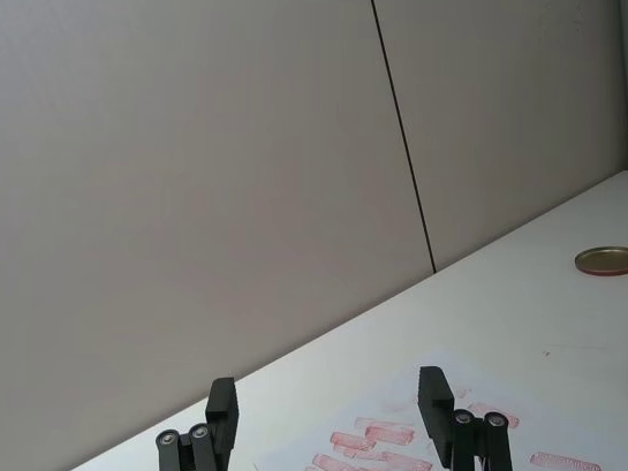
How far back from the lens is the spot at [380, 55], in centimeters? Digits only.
53
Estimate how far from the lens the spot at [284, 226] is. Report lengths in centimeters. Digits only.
49
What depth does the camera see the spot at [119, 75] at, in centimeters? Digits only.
40
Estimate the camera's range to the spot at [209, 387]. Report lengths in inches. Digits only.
19
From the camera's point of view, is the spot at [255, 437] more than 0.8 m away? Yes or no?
No.
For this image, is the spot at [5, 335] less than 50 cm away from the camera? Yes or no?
Yes.
